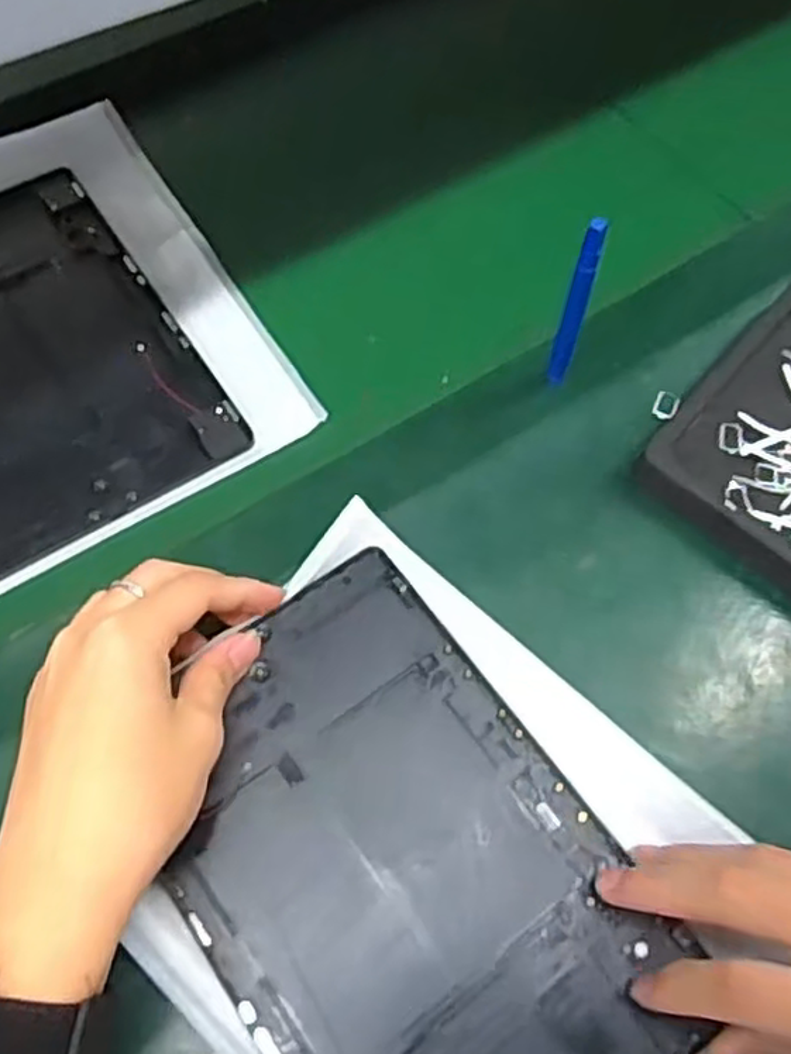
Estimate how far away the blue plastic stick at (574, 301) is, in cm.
41.8
